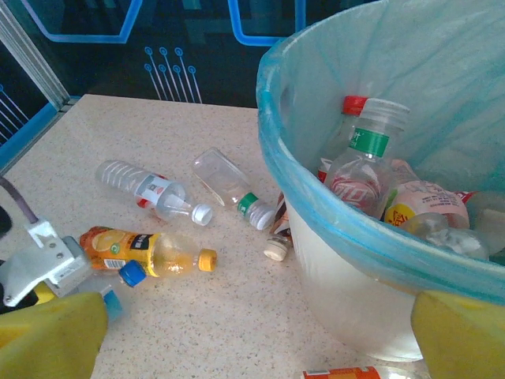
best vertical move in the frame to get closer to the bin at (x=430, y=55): up
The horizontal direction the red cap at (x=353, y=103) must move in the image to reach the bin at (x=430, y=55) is right.
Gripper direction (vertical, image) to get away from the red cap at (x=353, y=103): down.
